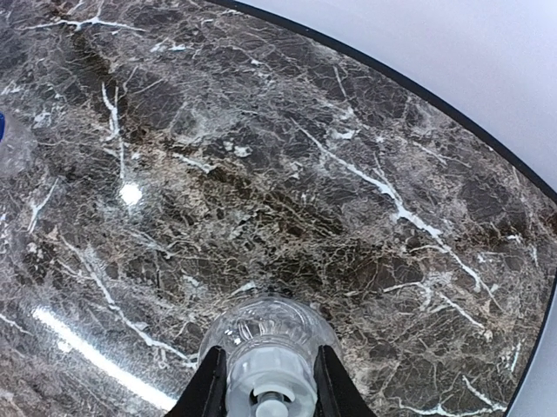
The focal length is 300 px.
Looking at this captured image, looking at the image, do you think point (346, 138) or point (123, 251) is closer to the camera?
point (123, 251)

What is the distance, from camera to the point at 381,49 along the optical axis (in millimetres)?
308

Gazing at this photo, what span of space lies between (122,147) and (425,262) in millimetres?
335

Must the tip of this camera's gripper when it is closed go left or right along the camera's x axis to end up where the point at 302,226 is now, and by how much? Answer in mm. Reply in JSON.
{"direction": "right", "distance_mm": 29}

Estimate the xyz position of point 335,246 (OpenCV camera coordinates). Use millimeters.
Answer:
(61, 35, 273)

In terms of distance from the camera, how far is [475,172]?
0.30 m

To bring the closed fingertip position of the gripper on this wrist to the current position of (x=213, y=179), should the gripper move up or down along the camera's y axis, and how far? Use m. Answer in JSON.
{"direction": "up", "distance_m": 0.080}

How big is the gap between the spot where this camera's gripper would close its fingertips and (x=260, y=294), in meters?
0.17

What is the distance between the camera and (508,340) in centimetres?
26.2

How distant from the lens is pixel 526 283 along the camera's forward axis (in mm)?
276

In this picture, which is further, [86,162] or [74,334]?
[86,162]

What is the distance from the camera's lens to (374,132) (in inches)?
11.71

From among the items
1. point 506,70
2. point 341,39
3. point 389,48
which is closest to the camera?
point 506,70

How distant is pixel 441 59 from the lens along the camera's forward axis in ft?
0.90

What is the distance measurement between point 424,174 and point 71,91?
0.42m

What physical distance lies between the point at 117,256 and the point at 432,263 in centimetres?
31.8

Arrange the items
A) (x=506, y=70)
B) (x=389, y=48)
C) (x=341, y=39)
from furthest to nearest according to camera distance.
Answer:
(x=341, y=39)
(x=389, y=48)
(x=506, y=70)

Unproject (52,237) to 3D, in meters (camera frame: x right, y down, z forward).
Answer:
(-0.233, 0.030, 0.259)

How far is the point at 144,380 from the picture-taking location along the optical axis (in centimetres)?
23.9

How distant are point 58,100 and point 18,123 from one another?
0.230ft

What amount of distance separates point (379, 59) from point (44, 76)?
44.0cm

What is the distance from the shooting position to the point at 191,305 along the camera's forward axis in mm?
257

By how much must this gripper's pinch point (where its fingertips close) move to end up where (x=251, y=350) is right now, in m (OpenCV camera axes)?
(-0.007, -0.002, 0.004)

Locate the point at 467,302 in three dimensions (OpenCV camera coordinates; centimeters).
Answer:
(21.8, 10.3, 26.9)

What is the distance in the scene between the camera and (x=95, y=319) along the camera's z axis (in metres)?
0.25

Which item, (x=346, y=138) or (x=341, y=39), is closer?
(x=346, y=138)

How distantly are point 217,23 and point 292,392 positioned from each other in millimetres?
377
